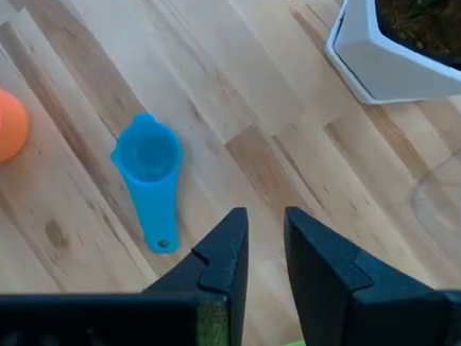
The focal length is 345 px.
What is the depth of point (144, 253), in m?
0.35
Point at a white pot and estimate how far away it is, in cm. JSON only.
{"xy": [421, 60], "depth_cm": 20.6}
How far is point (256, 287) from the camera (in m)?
0.34
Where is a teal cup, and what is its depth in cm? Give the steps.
Position in the image: (146, 162)
Edge pixels: (146, 112), (146, 244)
Size in the image = 244 - 112 = 132 px
Physical size ≈ 13.0 cm
Depth = focal length · physical size / size in the image = 345 · 13.0 / 132 = 34.0 cm
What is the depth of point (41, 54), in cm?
36.6
